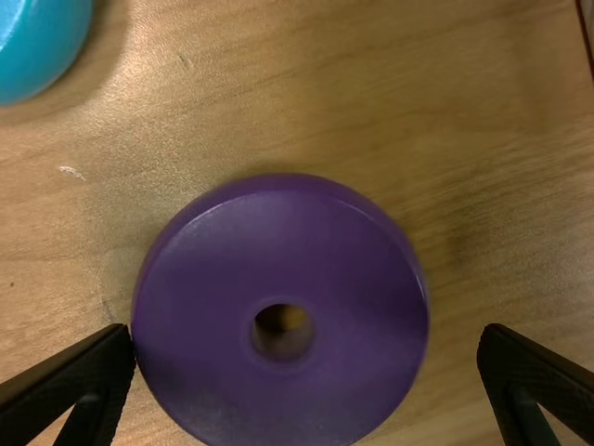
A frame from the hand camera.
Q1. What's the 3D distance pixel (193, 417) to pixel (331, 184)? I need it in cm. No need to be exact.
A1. ~7 cm

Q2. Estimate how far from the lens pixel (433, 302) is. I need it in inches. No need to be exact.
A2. ~4 in

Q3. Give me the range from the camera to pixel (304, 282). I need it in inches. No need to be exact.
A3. ~3 in

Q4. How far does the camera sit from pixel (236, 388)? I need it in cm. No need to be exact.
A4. ~9 cm

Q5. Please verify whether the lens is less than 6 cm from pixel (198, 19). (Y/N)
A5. N

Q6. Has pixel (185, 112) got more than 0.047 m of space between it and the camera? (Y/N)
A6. Y

